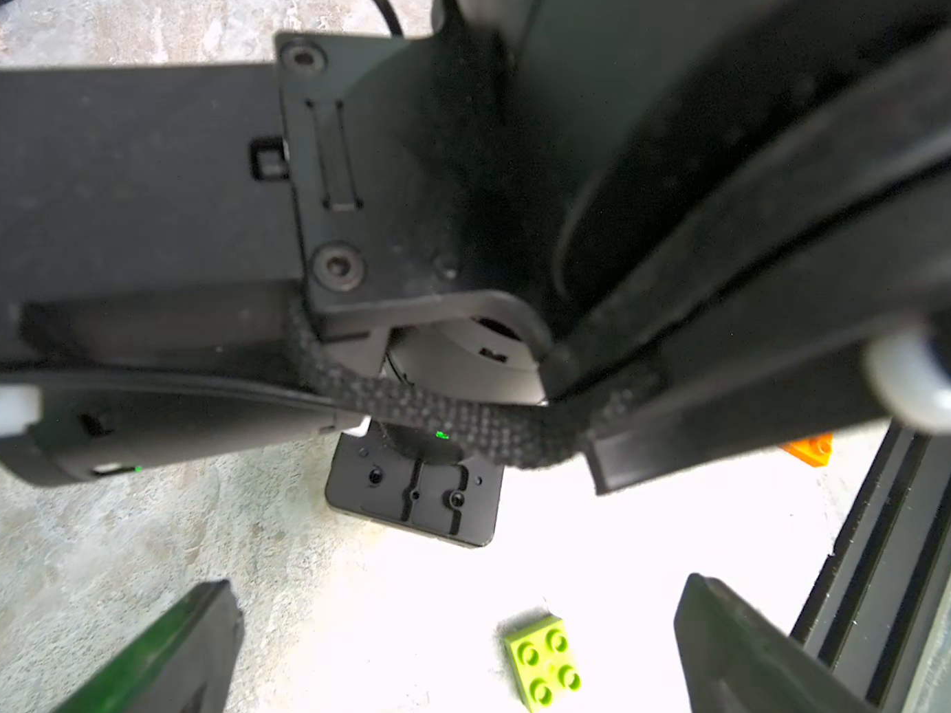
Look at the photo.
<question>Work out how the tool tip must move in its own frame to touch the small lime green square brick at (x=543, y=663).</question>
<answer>4.7 cm to the right, 16.6 cm down, 8.3 cm forward</answer>
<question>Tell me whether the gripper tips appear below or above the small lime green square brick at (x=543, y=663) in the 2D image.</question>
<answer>Above</answer>
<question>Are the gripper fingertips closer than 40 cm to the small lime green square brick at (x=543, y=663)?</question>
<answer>Yes</answer>
